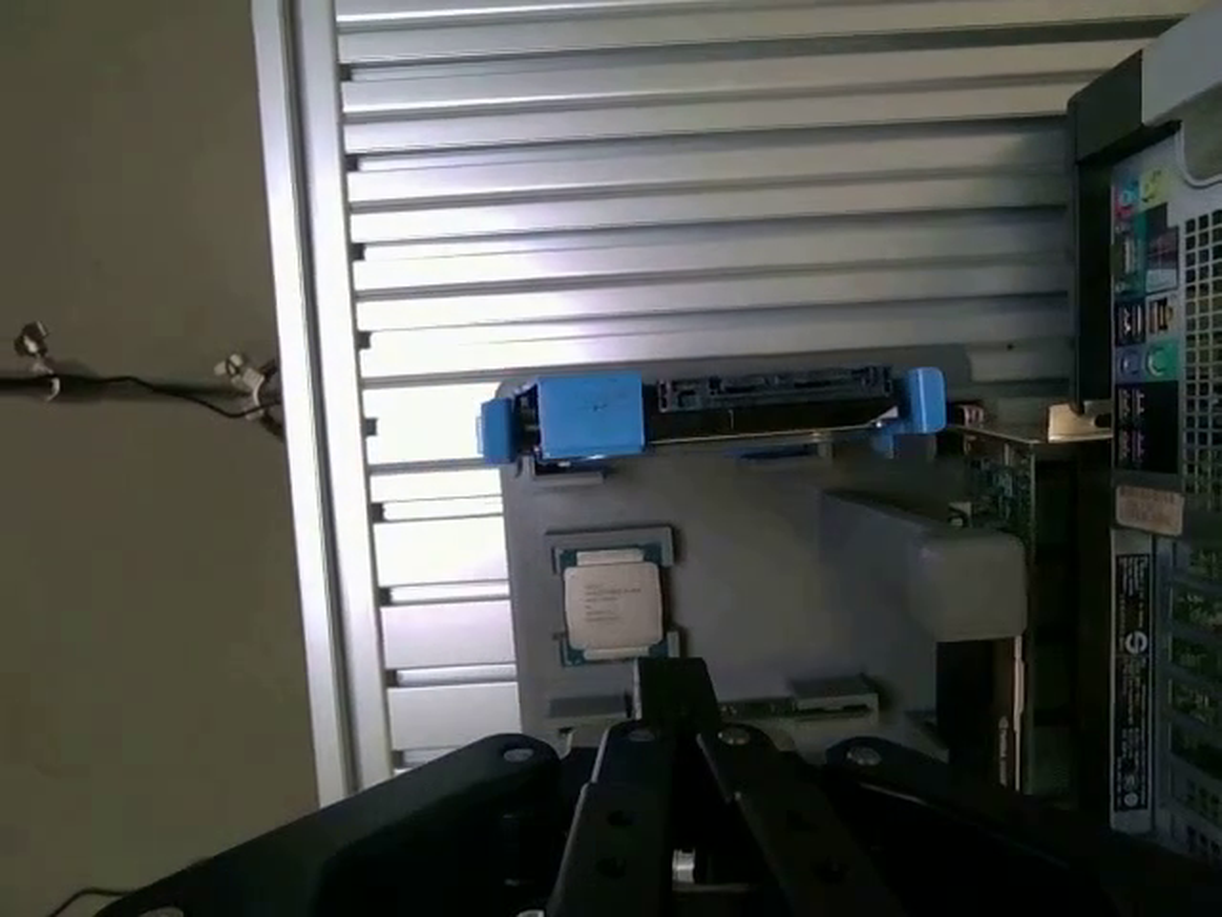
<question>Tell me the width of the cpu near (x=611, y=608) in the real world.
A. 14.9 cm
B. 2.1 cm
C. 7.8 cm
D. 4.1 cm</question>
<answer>D.</answer>
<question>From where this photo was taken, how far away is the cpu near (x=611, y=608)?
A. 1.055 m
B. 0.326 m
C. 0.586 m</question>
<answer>B.</answer>
